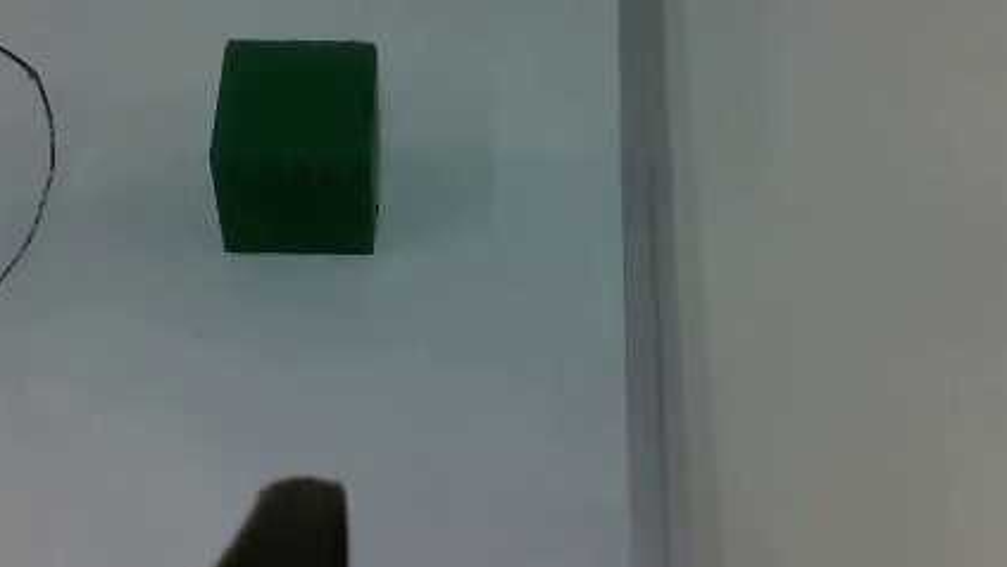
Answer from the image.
Ignore everything else; how wide is the green cube?
A: 6.9 in B: 3.7 in C: 2.0 in D: 13.0 in
C: 2.0 in
What is the distance between the camera and the green cube?
A: 17.1 in B: 8.4 in
A: 17.1 in
